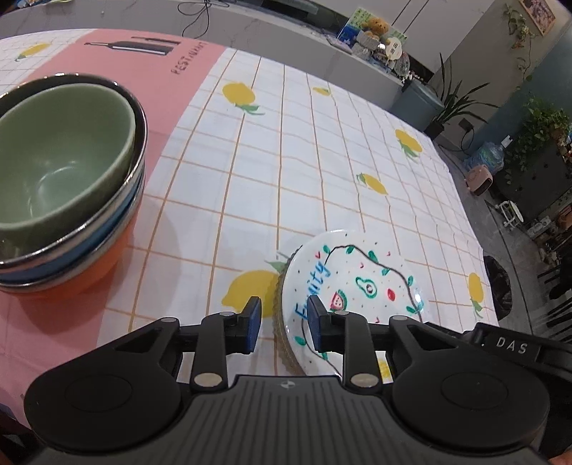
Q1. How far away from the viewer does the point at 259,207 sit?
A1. The depth is 23.0 centimetres.

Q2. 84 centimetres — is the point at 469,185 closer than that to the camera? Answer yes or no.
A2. No.

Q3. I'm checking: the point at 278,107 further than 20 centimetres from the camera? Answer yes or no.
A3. Yes.

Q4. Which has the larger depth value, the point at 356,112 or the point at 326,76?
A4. The point at 326,76.

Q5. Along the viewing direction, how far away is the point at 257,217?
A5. Roughly 22.4 centimetres from the viewpoint.

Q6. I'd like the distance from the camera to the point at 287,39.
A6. Approximately 109.5 centimetres.

